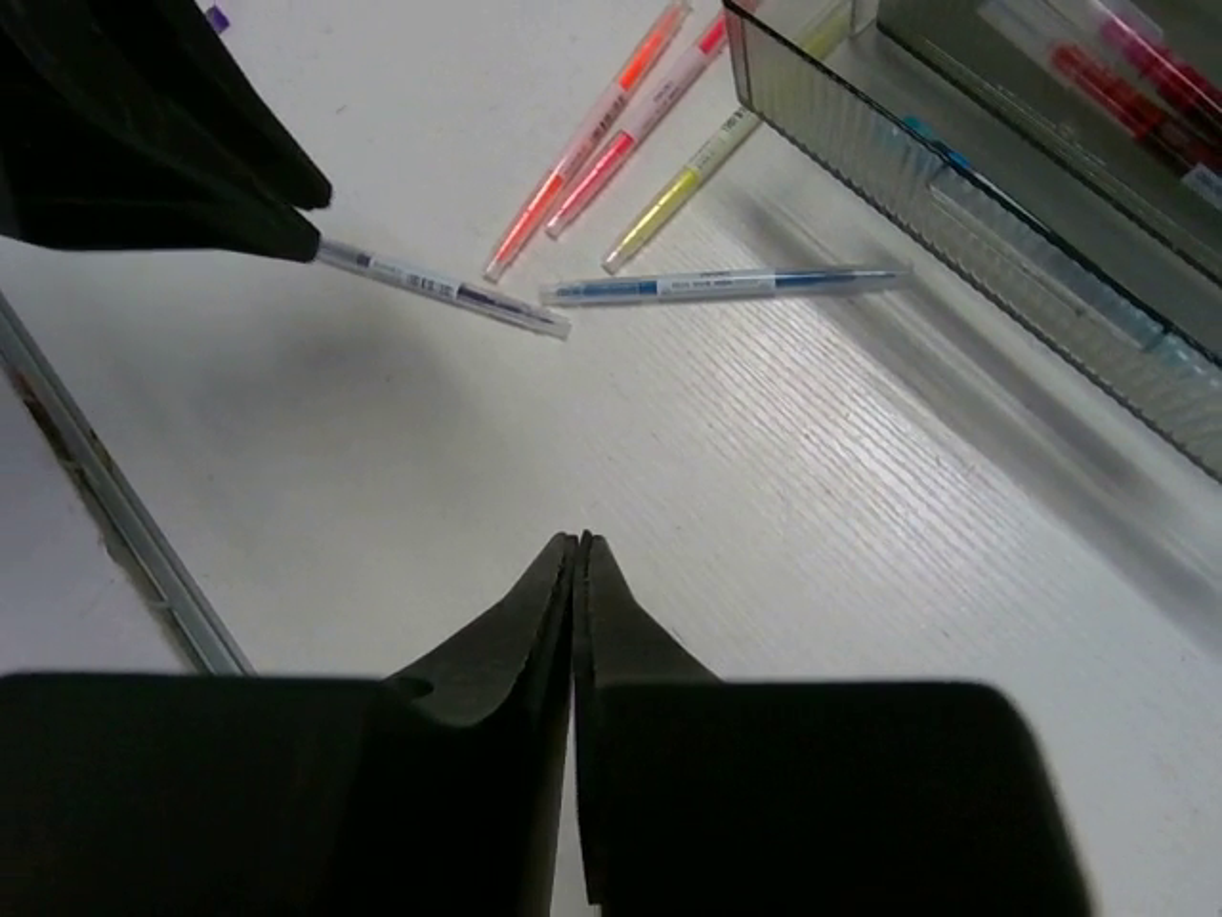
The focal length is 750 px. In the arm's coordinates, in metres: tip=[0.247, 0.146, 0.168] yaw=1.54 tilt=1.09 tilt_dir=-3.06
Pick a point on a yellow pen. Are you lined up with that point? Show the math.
Yellow pen: pixel (718, 148)
Where the gripper would land if it went straight down: (681, 584)
Offset right in the image ≈ 0.020 m
Offset up in the image ≈ 0.182 m
Image right, in the arm's axes = (cos(yaw), sin(yaw)) = (cos(1.54), sin(1.54)) = (0.031, 1.000)
Image up, in the arm's axes = (-sin(yaw), cos(yaw)) = (-1.000, 0.031)
Move = offset right * image right + offset up * image up = 0.020 * (0.031, 1.000) + 0.182 * (-1.000, 0.031) = (-0.181, 0.026) m
Target = tip + move = (0.247, 0.146) + (-0.181, 0.026) = (0.066, 0.172) m
Distance to move = sqrt((-0.181)^2 + 0.026^2) = 0.183 m
Lined up (within 0.02 m)? 0.183 >= 0.02, so no
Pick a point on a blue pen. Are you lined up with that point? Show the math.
Blue pen: pixel (821, 281)
Where the gripper would land if it went straight down: (681, 584)
Offset right in the image ≈ 0.060 m
Offset up in the image ≈ 0.119 m
Image right, in the arm's axes = (cos(yaw), sin(yaw)) = (cos(1.54), sin(1.54)) = (0.031, 1.000)
Image up, in the arm's axes = (-sin(yaw), cos(yaw)) = (-1.000, 0.031)
Move = offset right * image right + offset up * image up = 0.060 * (0.031, 1.000) + 0.119 * (-1.000, 0.031) = (-0.117, 0.064) m
Target = tip + move = (0.247, 0.146) + (-0.117, 0.064) = (0.130, 0.210) m
Distance to move = sqrt((-0.117)^2 + 0.064^2) = 0.133 m
Lined up (within 0.02 m)? 0.133 >= 0.02, so no
